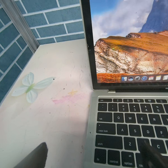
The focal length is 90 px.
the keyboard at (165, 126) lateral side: right
